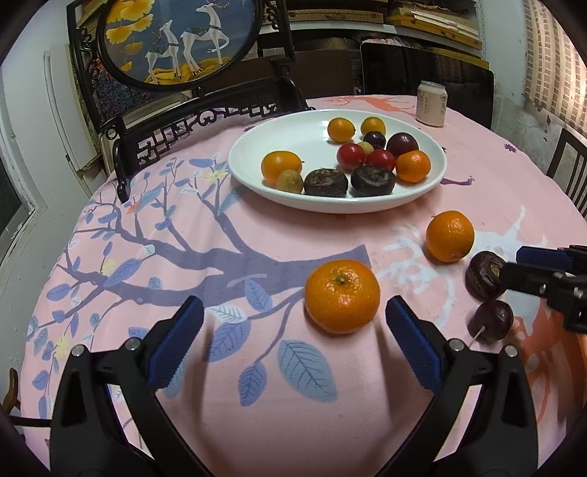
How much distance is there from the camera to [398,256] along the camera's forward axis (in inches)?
6.31

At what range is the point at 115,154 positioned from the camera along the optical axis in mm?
274

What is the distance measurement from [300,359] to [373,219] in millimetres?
131

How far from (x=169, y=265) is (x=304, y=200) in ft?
0.435

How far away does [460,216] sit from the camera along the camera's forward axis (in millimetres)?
136

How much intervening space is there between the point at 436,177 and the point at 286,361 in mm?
190

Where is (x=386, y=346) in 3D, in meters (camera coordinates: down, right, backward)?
(0.069, 0.056, -0.116)

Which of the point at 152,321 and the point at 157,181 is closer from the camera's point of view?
the point at 152,321

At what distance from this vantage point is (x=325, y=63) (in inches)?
34.45

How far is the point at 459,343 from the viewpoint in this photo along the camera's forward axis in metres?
0.062

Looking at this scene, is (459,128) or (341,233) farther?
(459,128)

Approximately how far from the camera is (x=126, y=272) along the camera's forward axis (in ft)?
0.592

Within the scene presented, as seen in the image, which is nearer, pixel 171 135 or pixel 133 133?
pixel 133 133

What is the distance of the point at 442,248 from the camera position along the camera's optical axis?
0.449ft

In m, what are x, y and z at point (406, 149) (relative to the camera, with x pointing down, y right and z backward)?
(-0.093, 0.127, -0.219)

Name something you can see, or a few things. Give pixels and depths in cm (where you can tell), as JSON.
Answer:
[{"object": "small dark plum", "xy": [493, 320]}, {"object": "chair", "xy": [575, 174]}, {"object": "dark wrinkled fruit", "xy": [484, 275], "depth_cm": 11.7}, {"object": "drink can", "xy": [431, 104], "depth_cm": 32.7}, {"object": "white oval plate", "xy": [294, 146]}]

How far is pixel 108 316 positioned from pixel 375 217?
0.868 feet

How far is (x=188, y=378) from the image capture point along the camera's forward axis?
11.0cm
